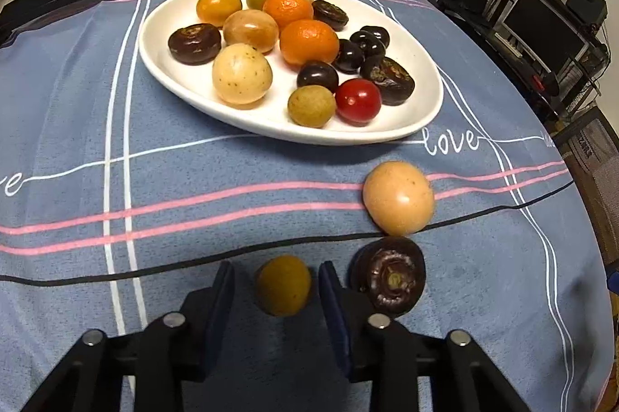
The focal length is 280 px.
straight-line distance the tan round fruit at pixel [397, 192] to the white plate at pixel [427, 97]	10.5 centimetres.
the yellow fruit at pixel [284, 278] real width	2.5 centimetres.
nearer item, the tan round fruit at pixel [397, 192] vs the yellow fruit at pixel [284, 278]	The yellow fruit.
